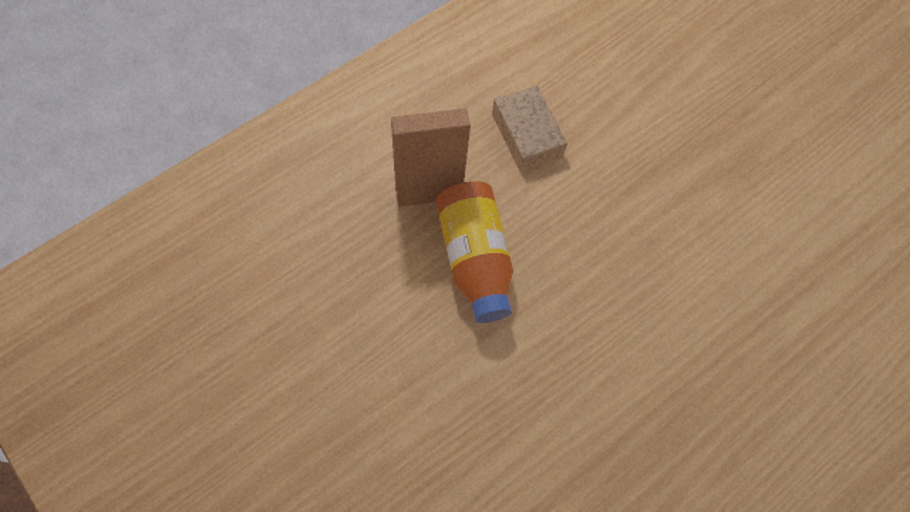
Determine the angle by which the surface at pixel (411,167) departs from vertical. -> 0 degrees
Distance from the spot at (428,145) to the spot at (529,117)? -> 14 cm
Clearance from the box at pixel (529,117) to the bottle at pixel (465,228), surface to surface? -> 4 cm
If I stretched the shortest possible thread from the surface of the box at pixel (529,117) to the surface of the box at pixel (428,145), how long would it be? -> 6 cm
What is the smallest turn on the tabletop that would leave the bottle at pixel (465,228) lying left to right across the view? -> 78 degrees
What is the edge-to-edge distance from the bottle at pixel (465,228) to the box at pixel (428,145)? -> 1 cm
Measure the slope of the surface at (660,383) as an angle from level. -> 0 degrees
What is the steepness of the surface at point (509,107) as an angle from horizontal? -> 1 degree
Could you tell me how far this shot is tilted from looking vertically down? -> 22 degrees
